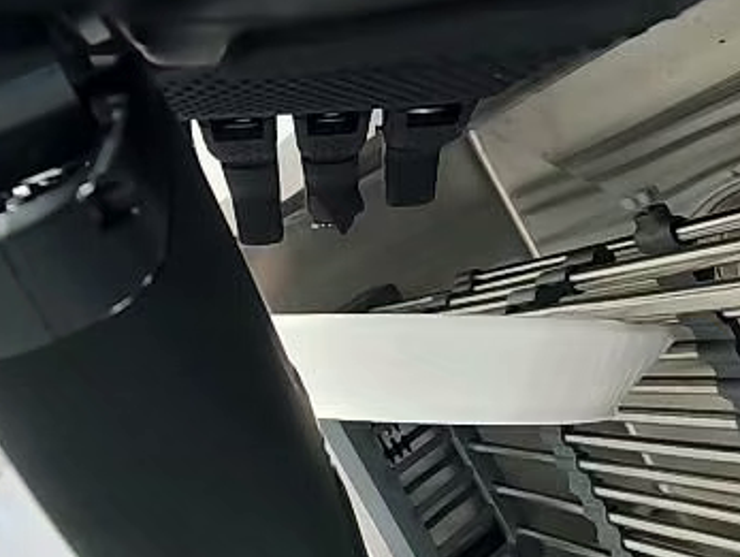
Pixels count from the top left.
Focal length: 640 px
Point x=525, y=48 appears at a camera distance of 7 centimetres.
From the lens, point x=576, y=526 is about 38 centimetres away.
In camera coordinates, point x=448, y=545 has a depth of 40 centimetres.
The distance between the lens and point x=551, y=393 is 18 centimetres.
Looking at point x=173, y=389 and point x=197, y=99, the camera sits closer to point x=173, y=389.
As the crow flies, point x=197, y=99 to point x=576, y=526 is 35 centimetres.
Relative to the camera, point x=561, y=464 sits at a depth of 35 centimetres.
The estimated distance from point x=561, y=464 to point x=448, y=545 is 9 centimetres.
